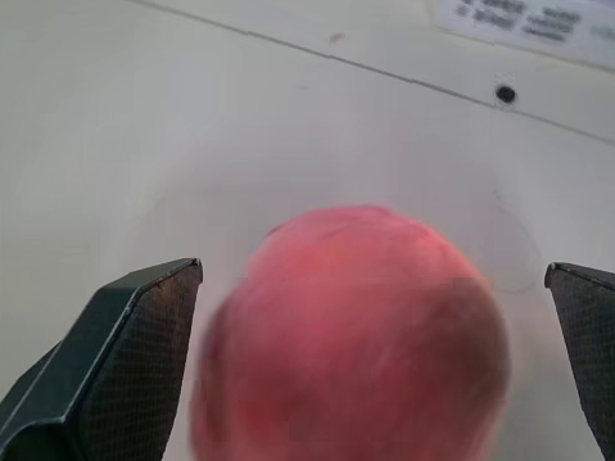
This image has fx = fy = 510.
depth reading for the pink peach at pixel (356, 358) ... 0.079 m
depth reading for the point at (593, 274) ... 0.087 m
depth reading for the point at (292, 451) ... 0.081 m
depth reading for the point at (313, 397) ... 0.083 m
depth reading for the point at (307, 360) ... 0.085 m
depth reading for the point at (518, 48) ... 0.242 m
